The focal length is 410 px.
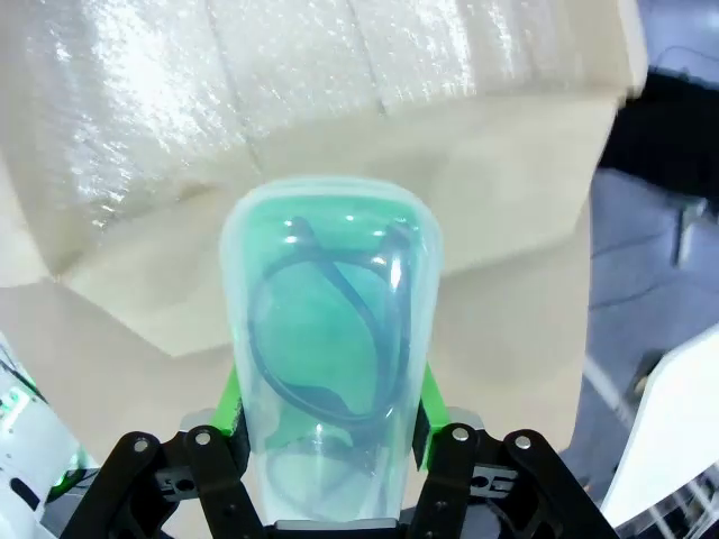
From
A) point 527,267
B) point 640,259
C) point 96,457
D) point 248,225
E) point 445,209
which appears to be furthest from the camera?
point 640,259

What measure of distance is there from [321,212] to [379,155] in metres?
0.11

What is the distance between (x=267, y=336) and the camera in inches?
4.35

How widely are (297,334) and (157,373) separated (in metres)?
0.30

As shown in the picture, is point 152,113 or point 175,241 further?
point 152,113

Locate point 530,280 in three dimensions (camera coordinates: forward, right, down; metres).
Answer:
(0.354, 0.158, 0.002)

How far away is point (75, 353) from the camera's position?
1.078ft

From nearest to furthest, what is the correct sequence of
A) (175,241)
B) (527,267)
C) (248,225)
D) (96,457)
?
(248,225)
(175,241)
(527,267)
(96,457)

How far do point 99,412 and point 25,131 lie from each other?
0.31 meters

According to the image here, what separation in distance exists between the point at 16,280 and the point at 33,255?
0.05 meters

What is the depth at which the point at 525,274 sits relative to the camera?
1.151 feet

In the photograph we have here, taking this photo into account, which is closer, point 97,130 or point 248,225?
point 248,225

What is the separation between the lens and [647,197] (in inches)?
52.75

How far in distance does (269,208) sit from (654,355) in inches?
92.06

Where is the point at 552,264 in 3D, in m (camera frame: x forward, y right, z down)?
(0.350, 0.179, -0.012)

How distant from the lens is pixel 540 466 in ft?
0.28

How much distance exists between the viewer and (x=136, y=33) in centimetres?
21.4

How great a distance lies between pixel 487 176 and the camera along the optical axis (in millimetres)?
216

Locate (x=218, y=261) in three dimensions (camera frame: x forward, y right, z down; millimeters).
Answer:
(218, -79, -9)

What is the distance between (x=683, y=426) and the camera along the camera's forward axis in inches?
22.53

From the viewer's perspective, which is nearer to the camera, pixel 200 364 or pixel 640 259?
pixel 200 364

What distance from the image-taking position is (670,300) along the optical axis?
1.59m

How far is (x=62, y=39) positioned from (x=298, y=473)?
1.025ft
